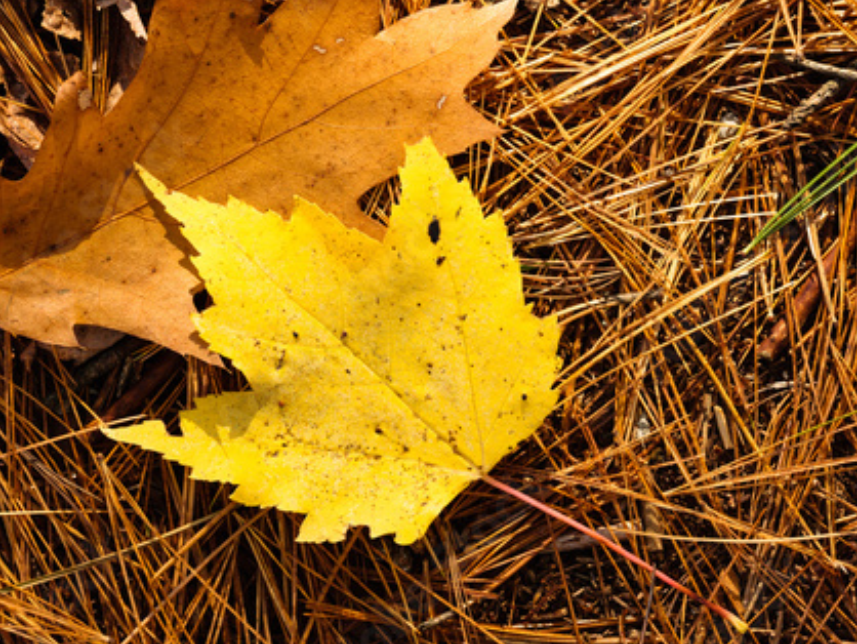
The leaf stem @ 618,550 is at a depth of 19.6 cm.
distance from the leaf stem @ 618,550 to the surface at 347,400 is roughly 6.4 cm
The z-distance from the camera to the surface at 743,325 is 21.9 cm.
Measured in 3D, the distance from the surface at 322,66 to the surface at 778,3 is 10.6 cm.
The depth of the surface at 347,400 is 19.1 cm.
